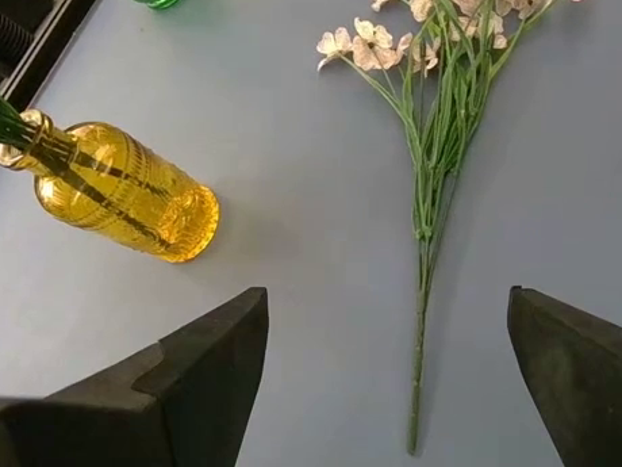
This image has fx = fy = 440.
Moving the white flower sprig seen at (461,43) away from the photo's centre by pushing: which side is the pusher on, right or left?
Left.
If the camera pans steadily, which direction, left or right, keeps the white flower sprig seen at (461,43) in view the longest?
Right.
